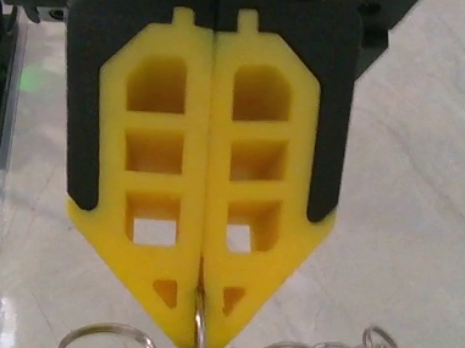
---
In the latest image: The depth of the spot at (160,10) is 8.3 cm.
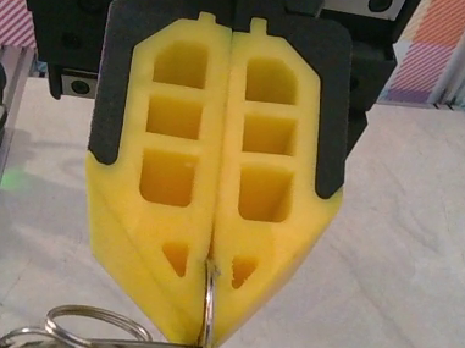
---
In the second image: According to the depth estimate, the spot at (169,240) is 8.6 cm from the camera.
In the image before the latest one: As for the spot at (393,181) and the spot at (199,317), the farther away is the spot at (393,181).
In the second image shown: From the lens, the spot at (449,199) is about 62.6 cm away.
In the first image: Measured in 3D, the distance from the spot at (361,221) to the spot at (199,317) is 32.3 cm.
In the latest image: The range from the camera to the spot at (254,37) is 10.1 cm.
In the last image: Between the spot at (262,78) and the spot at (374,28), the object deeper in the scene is the spot at (374,28).
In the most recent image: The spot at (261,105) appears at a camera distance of 9.7 cm.
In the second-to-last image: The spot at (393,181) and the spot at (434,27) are 24.9 cm apart.
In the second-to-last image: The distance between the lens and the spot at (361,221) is 39.3 cm.
